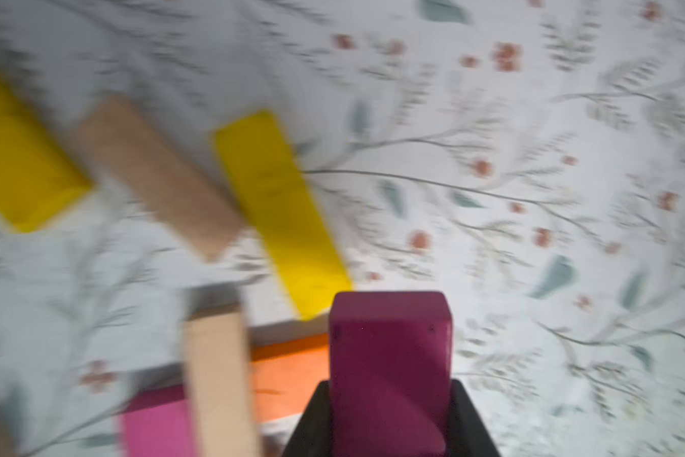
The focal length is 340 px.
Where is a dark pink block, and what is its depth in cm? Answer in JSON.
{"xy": [391, 330], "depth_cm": 7.4}
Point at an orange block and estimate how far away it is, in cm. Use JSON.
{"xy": [290, 366], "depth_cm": 15.8}
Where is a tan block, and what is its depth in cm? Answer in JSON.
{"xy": [120, 140], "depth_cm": 14.0}
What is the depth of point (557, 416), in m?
0.210
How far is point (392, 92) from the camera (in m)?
0.178
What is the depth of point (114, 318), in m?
0.153
